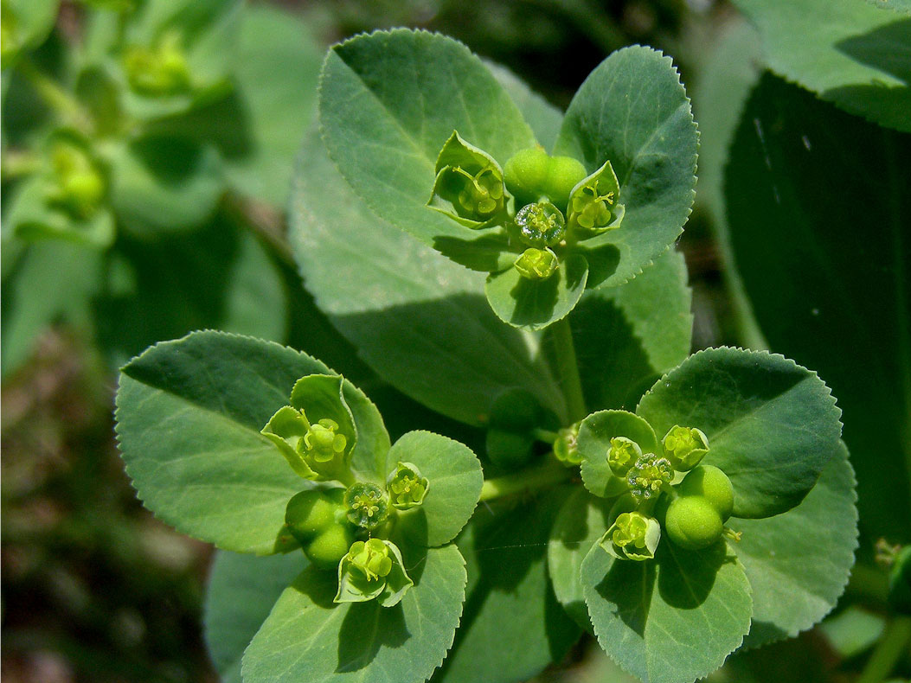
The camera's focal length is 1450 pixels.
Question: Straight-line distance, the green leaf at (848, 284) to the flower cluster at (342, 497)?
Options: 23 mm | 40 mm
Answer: 40 mm

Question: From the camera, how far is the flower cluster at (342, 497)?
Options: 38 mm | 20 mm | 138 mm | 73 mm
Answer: 73 mm

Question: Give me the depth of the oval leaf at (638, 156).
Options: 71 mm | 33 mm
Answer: 71 mm

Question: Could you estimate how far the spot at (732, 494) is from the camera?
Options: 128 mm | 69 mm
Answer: 69 mm

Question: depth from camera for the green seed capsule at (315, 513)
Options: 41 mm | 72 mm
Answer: 72 mm

